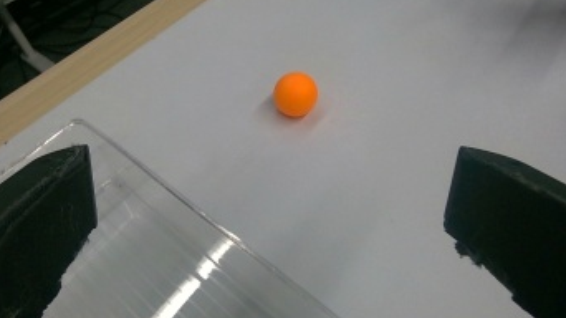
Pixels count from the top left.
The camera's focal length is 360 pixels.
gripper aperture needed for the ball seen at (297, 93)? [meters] Close to 0.041m.
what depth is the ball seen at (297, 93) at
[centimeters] 31.8cm from the camera.
